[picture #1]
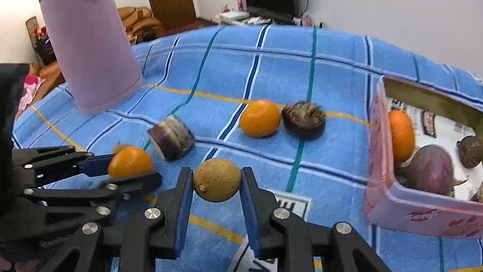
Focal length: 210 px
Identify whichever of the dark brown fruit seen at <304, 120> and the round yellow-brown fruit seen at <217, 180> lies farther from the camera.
dark brown fruit
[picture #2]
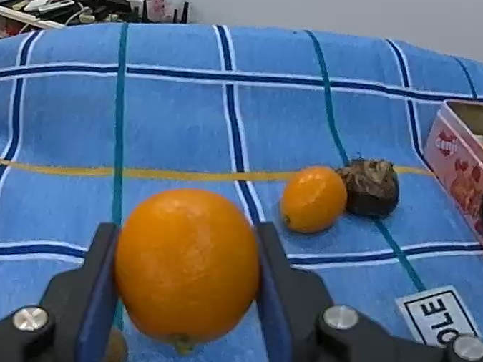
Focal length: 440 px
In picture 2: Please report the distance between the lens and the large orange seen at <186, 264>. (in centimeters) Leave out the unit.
9.2
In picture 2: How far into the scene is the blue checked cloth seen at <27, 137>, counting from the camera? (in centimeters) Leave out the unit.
29.4
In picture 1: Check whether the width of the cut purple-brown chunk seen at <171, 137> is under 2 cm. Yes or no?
No
